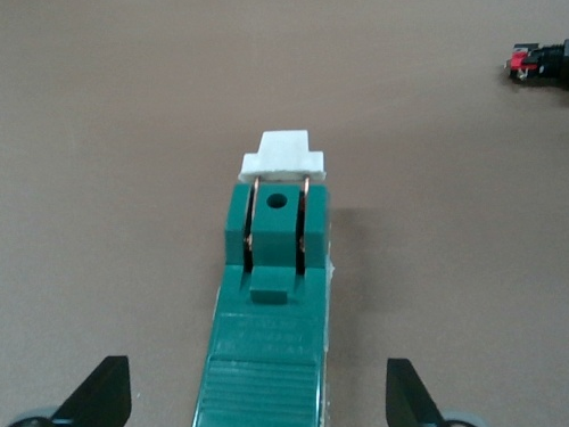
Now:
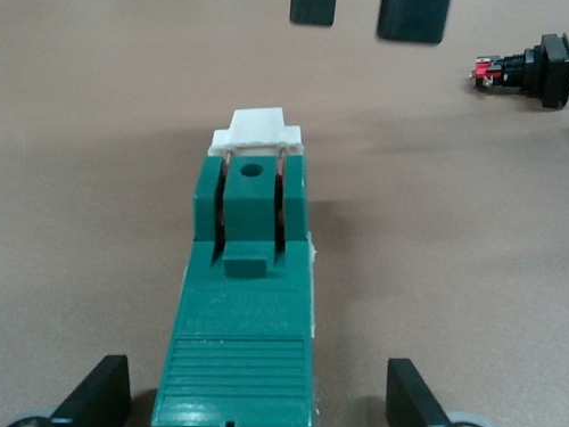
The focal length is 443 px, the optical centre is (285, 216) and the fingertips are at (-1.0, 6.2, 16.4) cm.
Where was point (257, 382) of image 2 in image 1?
[275, 400]
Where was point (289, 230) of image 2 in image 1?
[309, 257]
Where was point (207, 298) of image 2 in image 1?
[236, 322]
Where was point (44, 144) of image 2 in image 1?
[92, 140]
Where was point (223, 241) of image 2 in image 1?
[251, 265]
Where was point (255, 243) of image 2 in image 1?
[278, 269]
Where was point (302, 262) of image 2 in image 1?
[319, 289]
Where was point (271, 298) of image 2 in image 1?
[290, 325]
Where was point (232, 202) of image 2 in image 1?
[259, 233]
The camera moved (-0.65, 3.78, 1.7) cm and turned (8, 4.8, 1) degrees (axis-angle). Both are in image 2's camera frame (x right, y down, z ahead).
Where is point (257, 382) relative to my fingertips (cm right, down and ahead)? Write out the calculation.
Same point in image 1: (275, 400)
Lens distortion: small
With the camera's turn undone = (275, 400) rotated by (-8, -4.8, -1) degrees = (240, 479)
Disparity in y = 479 - 382 = 97 px
Pixels from centre = 479 - 216 = 263 px
Depth = (focal length * move down - pixels from centre * move ahead) / disparity = (443 * 3.78 - 263 * 1.7) / 97 = (1674.54 - 447.1) / 97 = 1227.44 / 97 = 12.7 cm
Right of the camera = (x - centre x) * depth / focal length = (257 - 285) * 12.7 / 443 = -0.8 cm
Down from the camera = (y - centre y) * depth / focal length = (382 - 216) * 12.7 / 443 = 4.8 cm
Offset = (right, down, depth) - fingertips = (-0.8, 4.8, 12.7) - (-1.0, 6.2, 16.4) = (0.2, -1.4, -3.7) cm
Would the fingertips close on that exact spot? no
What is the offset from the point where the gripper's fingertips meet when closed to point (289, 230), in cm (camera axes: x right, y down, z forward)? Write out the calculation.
Same point in image 1: (309, 257)
Lens distortion: small
With the camera's turn undone = (309, 257) rotated by (-8, -4.8, -1) degrees = (273, 320)
Disparity in y = 320 - 230 = 90 px
Pixels from centre = 320 - 216 = 104 px
Depth = (focal length * move down - pixels from centre * move ahead) / disparity = (443 * 3.78 - 104 * 1.7) / 90 = (1674.54 - 176.8) / 90 = 1497.74 / 90 = 16.6 cm
Right of the camera = (x - centre x) * depth / focal length = (289 - 285) * 16.6 / 443 = 0.1 cm
Down from the camera = (y - centre y) * depth / focal length = (230 - 216) * 16.6 / 443 = 0.5 cm
Offset = (right, down, depth) - fingertips = (0.1, 0.5, 16.6) - (-1.0, 6.2, 16.4) = (1.1, -5.7, 0.2) cm
Would the fingertips close on that exact spot? no
